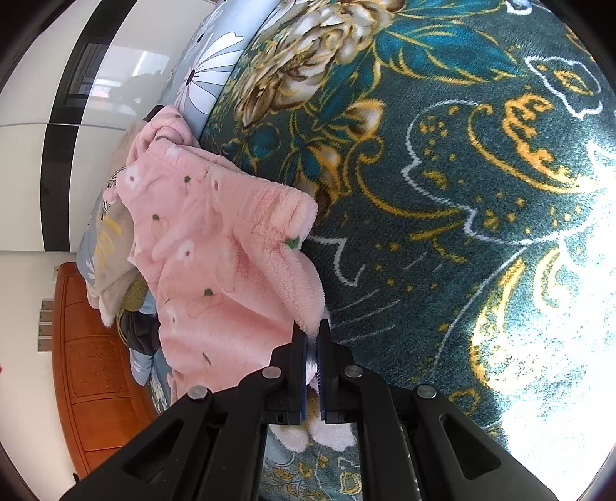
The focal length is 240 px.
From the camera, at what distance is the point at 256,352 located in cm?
15.2

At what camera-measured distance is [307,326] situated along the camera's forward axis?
0.12 m

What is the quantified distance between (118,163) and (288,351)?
1.899 ft

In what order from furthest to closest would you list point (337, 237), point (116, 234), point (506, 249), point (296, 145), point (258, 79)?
point (116, 234), point (258, 79), point (296, 145), point (337, 237), point (506, 249)

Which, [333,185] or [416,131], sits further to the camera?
[333,185]

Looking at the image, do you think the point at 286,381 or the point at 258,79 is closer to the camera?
the point at 286,381

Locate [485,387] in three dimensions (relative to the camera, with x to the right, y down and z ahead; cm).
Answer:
(8.4, 5.7, 7.7)

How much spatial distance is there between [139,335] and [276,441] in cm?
48.9

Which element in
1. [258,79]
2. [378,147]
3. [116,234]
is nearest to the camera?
[378,147]

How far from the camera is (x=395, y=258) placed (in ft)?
0.37

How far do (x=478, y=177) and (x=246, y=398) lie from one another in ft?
0.42

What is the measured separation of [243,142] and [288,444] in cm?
30.5

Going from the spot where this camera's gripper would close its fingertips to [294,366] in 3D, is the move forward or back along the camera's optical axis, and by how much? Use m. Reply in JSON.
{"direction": "back", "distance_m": 0.043}

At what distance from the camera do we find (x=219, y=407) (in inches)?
2.58

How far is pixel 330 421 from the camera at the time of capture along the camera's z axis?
0.220 feet

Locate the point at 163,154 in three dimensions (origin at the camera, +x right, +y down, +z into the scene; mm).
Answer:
(-174, -134, 225)

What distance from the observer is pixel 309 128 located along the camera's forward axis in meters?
0.16

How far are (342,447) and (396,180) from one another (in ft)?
0.58

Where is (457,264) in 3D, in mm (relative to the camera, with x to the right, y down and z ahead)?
(67, 0, 91)

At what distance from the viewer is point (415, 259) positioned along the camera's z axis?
0.11 metres

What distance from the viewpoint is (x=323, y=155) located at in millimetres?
147

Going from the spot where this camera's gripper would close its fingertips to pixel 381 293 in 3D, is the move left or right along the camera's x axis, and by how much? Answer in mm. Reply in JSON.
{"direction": "right", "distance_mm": 38}

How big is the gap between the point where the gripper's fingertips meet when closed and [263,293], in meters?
0.04

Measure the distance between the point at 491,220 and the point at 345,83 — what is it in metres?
0.13

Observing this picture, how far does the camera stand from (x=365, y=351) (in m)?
0.12

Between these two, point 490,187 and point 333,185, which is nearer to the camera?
point 490,187

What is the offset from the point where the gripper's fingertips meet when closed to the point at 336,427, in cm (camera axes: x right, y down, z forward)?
(1.9, 7.6, 0.7)
